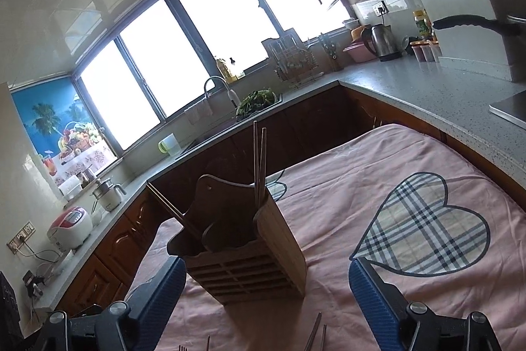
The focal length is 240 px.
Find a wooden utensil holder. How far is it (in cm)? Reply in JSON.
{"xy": [248, 256], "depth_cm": 26.7}
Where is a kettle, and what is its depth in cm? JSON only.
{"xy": [387, 50], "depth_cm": 105.5}
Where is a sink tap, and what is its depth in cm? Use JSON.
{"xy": [233, 97], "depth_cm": 165.4}
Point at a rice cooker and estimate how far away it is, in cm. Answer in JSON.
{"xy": [71, 228], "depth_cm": 100.2}
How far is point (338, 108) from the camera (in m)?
1.252
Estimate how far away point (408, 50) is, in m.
0.947
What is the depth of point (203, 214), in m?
0.327
